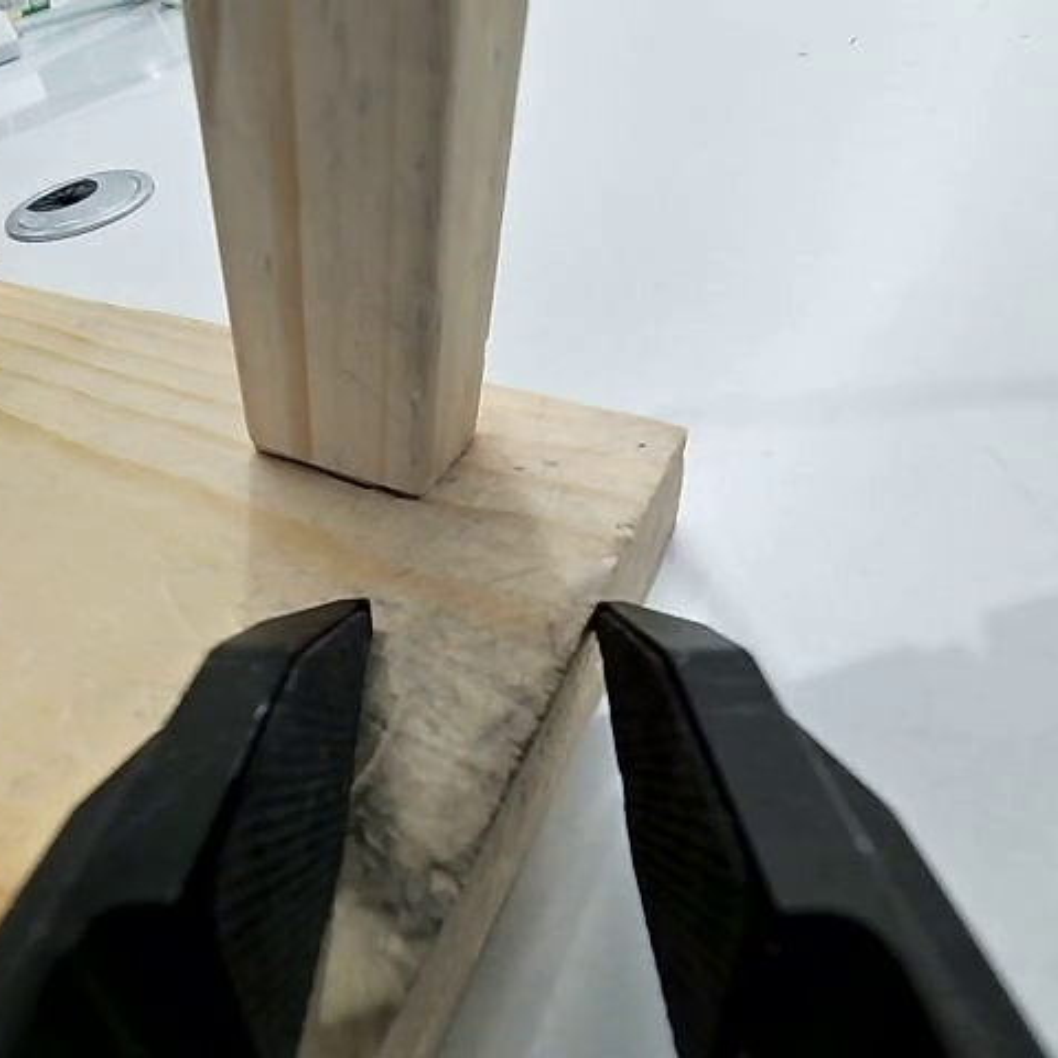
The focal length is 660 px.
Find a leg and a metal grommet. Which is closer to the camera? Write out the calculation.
Leg: at (355, 221), depth ≈ 9.5 cm
Metal grommet: at (78, 203), depth ≈ 28.1 cm
Depths: 9.5 < 28.1
Closer: leg
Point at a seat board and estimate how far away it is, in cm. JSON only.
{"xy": [483, 532], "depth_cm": 11.5}
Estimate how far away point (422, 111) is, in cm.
8.4
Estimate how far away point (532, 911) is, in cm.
10.0
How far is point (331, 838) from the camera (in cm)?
7.9
